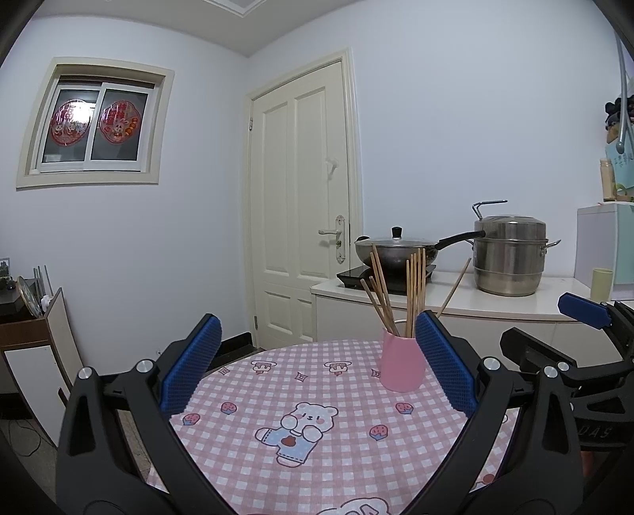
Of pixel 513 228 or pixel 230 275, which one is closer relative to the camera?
pixel 513 228

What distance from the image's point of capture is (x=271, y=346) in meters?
1.744

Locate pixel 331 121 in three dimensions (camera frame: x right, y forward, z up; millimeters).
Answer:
(72, 1280, 705)

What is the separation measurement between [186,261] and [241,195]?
0.641m

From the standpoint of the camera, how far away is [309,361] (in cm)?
46.8

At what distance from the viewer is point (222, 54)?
147.8 centimetres

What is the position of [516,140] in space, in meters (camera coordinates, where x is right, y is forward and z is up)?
(0.857, 0.734, 0.451)

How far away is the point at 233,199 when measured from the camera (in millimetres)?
1732

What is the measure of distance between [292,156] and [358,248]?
2.918ft

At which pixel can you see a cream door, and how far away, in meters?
(305, 206), 1.437 meters

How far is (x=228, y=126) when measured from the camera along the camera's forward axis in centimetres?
163.8

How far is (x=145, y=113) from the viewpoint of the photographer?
3.844 feet

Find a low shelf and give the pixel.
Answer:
(28,337)

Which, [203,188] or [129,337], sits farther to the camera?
[203,188]

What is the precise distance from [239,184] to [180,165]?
0.504 meters

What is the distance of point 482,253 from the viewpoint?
648 mm

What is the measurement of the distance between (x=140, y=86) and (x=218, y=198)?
1.081 m

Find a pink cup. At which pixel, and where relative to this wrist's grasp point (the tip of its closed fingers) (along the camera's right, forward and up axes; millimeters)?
(401, 367), offset (133, 213, -162)

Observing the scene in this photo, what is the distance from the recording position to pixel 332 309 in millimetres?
772

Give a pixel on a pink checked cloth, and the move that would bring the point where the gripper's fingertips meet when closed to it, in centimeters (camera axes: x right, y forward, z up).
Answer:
(317,436), offset (-0.2, 12.7, -22.5)

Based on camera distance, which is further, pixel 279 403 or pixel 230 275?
pixel 230 275
